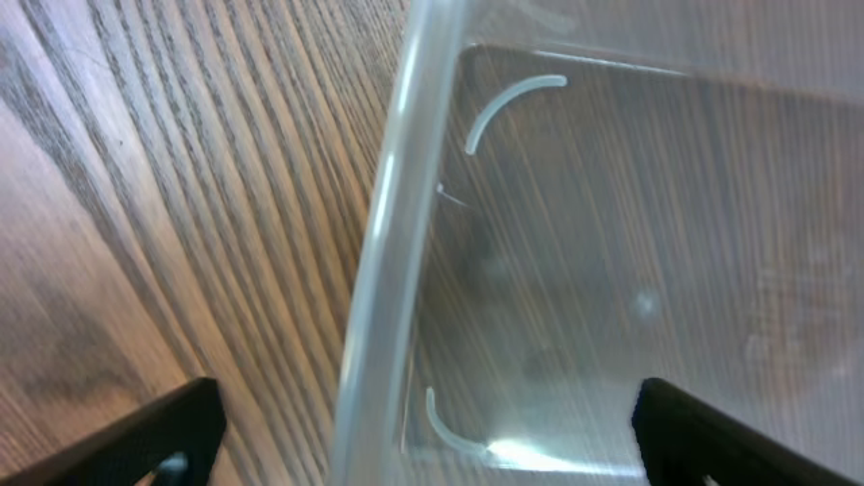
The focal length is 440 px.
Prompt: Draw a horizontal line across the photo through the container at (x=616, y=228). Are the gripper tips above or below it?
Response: Below

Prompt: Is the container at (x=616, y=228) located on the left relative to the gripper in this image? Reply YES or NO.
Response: NO

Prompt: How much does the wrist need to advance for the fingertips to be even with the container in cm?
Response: 7.3 centimetres

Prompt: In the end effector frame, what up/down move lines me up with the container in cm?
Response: Up: 0.9 centimetres

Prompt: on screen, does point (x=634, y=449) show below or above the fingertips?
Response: Below

